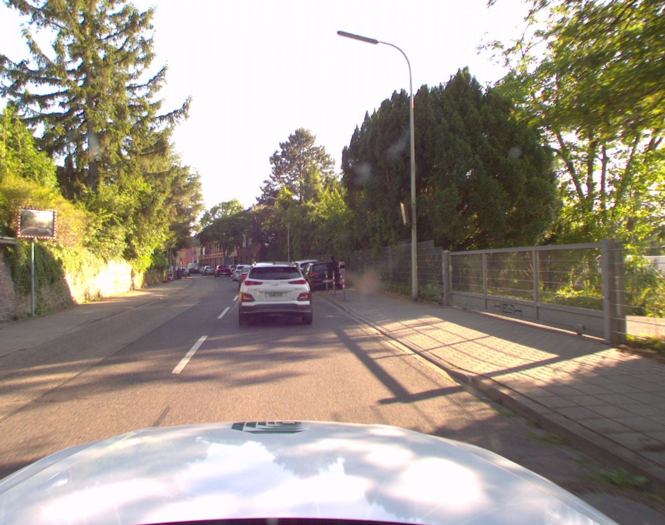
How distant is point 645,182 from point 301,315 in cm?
1838

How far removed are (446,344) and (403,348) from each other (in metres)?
0.71

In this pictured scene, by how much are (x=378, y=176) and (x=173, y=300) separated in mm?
10566

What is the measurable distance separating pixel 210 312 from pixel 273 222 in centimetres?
3941

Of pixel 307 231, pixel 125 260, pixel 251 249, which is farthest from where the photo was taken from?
pixel 251 249

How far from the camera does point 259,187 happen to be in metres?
51.4

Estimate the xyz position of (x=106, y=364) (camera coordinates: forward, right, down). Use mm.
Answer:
(6314, -3621, 1606)

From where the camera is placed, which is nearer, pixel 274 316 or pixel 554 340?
pixel 554 340

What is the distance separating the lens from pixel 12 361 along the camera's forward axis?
6.69m

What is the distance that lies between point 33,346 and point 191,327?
3437mm

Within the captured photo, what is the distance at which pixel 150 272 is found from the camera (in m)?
30.9

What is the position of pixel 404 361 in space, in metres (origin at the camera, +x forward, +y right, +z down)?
(6.74, 1.02, 1.48)

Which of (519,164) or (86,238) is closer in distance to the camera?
(519,164)

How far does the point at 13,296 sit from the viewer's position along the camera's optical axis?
11.2 metres

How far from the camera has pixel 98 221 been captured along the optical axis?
18571 mm

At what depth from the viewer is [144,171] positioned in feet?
82.6

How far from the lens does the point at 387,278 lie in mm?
18933

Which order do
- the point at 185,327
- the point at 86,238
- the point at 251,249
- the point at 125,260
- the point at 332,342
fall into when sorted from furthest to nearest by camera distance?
the point at 251,249 > the point at 125,260 > the point at 86,238 > the point at 185,327 > the point at 332,342

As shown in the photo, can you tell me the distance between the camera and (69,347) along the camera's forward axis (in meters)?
7.84

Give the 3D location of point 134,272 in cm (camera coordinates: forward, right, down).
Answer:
(2523, -1256, 61)

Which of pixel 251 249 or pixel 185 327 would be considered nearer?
pixel 185 327

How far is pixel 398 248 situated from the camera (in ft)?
57.6

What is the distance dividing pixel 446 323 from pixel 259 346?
4432 mm
